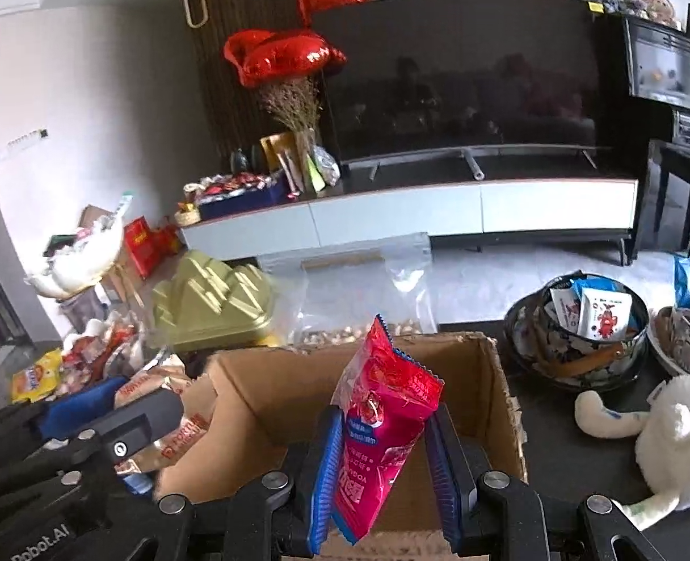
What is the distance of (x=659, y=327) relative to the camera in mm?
341

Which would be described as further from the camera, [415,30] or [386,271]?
[415,30]

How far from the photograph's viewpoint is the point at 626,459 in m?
0.235

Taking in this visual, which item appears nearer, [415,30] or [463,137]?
[415,30]

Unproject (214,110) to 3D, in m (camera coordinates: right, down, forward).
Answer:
(-0.678, -0.871, 1.546)

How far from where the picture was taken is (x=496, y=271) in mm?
1300

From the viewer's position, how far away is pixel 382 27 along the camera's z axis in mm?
1142

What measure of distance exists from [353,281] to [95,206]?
2.443 metres

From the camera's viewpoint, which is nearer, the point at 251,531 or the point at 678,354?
the point at 251,531

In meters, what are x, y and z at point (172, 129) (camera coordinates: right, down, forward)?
(-1.616, -1.426, 2.756)

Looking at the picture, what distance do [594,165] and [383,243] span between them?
132.1 centimetres

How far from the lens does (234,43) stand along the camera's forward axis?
4.041ft

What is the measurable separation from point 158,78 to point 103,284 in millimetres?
1909

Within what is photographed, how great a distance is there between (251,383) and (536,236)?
1.252 metres

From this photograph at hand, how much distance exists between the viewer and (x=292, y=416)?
325 millimetres

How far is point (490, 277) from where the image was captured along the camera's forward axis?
4.192ft

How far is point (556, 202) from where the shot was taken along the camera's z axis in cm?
110.8
